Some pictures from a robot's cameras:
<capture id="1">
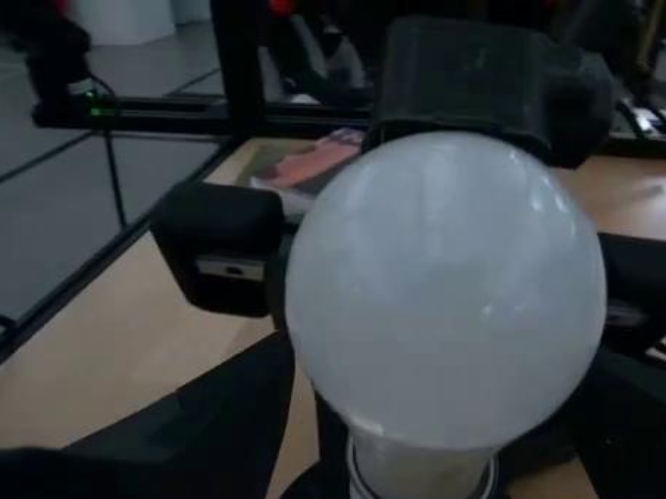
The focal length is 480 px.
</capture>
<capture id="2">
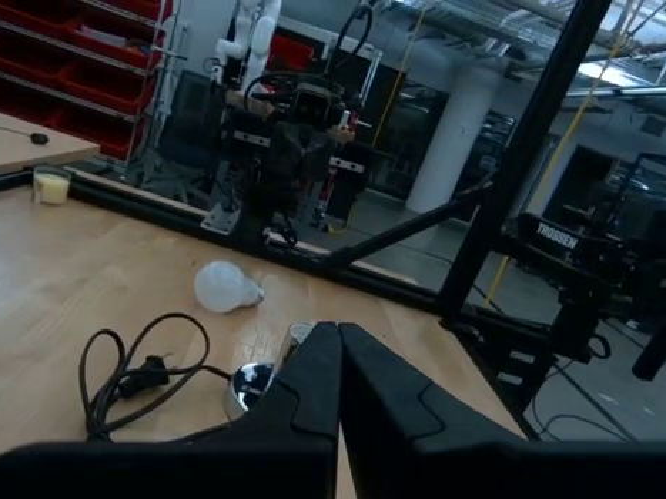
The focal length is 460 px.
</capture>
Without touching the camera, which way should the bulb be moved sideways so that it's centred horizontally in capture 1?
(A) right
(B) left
B
